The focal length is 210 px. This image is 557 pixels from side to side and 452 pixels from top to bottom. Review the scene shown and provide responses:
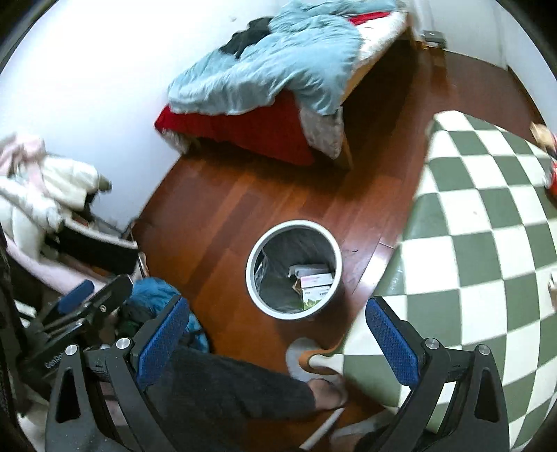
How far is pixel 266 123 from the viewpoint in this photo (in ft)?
2.564

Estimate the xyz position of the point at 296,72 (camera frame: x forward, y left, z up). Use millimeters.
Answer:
(483, -55, 471)

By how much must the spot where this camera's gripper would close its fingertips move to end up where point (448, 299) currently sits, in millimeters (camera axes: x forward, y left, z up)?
(66, -213, -43)

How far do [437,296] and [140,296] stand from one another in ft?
3.190

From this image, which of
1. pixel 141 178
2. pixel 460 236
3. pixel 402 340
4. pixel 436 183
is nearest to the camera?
pixel 402 340

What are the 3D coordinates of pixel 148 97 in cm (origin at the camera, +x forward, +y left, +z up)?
(122.2, 102.6, 111.5)

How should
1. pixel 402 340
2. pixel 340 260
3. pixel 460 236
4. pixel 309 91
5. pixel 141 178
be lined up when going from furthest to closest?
pixel 141 178
pixel 309 91
pixel 340 260
pixel 460 236
pixel 402 340

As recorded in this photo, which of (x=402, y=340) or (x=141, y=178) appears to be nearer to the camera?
(x=402, y=340)

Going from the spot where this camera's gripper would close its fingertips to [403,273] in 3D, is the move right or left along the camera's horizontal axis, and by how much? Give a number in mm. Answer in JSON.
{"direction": "right", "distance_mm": 162}

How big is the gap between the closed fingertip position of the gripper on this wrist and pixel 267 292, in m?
0.452

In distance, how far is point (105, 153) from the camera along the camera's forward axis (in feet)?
3.833

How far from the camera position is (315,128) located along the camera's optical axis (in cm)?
64.5

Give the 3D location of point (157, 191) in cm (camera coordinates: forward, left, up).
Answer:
(163.3, 103.6, 38.7)

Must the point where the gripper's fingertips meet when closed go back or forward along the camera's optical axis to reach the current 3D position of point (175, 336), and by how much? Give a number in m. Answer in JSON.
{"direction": "back", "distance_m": 0.042}

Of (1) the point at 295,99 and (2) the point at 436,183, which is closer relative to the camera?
(2) the point at 436,183

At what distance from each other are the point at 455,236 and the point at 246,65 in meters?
0.808

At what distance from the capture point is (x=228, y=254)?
98.1 centimetres

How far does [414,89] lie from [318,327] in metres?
1.479

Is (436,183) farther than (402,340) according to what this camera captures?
Yes

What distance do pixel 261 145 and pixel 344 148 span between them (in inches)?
15.91

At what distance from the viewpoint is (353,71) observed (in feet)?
1.720

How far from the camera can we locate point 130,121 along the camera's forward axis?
1.210 metres

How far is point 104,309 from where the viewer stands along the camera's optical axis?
0.309 ft

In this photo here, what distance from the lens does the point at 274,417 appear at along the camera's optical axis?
0.350 m

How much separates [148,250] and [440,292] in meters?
1.622

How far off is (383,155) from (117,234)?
6.142 ft

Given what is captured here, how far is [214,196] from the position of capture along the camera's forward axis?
4.070ft
